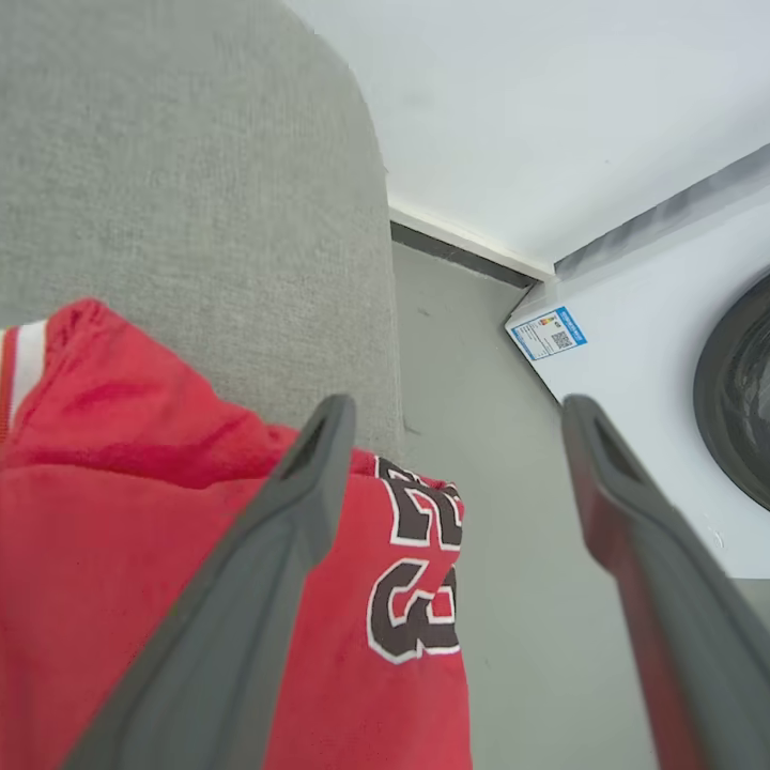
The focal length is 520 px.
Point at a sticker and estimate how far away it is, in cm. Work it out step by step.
Pixel: (549, 335)
Endpoints: (520, 347), (576, 324)
Apparent span = √((576 - 520)² + (347 - 324)²) = 61 px
Real span ≈ 9.8 cm
Depth = focal length · real span / apparent span = 520 · 9.8 / 61 = 83.5 cm
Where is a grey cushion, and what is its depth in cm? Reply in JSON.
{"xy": [40, 153], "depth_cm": 17.7}
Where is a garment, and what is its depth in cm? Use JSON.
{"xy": [54, 541], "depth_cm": 12.7}
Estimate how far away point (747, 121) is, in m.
0.615
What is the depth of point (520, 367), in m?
0.861
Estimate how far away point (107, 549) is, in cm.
13.4
